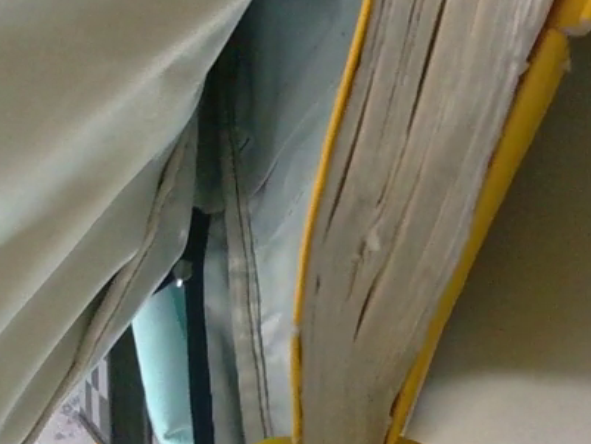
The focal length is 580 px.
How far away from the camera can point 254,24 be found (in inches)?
11.20

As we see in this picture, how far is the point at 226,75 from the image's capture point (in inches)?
12.35

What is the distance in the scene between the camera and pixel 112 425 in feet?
1.901

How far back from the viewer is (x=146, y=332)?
0.404 m

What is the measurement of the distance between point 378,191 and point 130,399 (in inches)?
23.03

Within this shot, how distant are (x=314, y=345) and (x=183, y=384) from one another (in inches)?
13.71

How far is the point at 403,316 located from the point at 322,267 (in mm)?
11

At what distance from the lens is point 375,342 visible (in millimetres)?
65

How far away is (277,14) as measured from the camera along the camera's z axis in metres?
0.262

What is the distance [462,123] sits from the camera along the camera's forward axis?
0.060m

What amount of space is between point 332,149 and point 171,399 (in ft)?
1.173

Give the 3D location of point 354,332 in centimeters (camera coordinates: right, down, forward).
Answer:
(0.7, 1.3, 6.5)

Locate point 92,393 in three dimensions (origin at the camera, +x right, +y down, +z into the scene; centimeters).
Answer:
(-22.9, 19.4, 65.1)

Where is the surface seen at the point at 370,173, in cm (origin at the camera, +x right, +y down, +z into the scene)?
(0.8, -0.5, 6.1)

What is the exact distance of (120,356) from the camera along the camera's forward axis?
0.586 m

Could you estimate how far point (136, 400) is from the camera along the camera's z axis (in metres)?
0.590

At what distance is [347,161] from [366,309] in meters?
0.017
